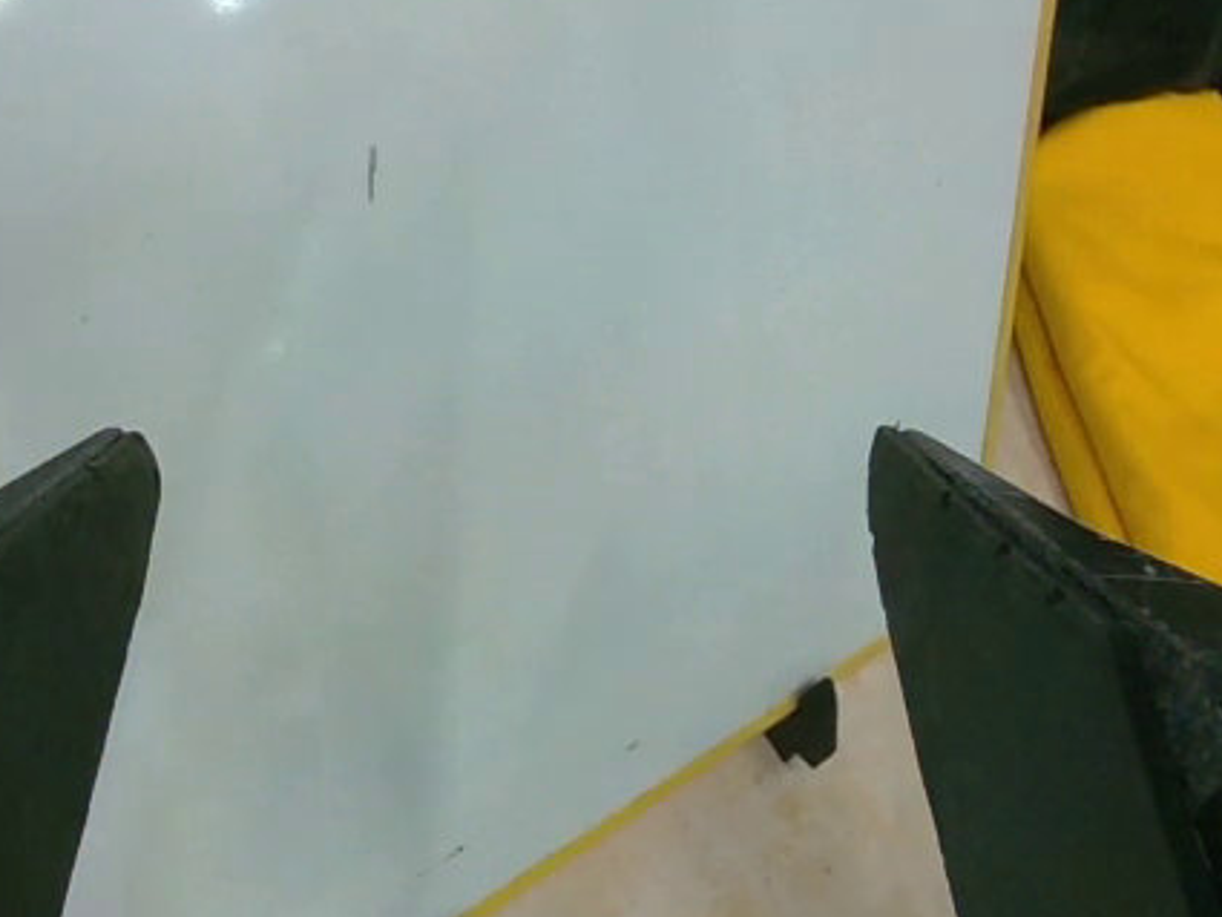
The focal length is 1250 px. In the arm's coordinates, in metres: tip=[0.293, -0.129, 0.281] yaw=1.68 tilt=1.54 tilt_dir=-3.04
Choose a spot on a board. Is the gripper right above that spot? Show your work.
Board: at (455, 188)
Going straight down, the gripper lands at: (259, 871)
Error right in the picture ≈ 0.007 m
Error up in the picture ≈ 0.104 m
Picture right, in the arm's axes = (cos(yaw), sin(yaw)) = (cos(1.68), sin(1.68)) = (-0.109, 0.994)
Picture up, in the arm's axes = (-sin(yaw), cos(yaw)) = (-0.994, -0.109)
Move = error right × picture right + error up × picture up = 0.007 × (-0.109, 0.994) + 0.104 × (-0.994, -0.109) = (-0.104, -0.004) m
New position = tip + move = (0.293, -0.129) + (-0.104, -0.004) = (0.189, -0.133) m
Distance to move = √((-0.104)² + (-0.004)²) = 0.104 m
Lined up (within 0.02 m)? 0.104 ≥ 0.02, so no
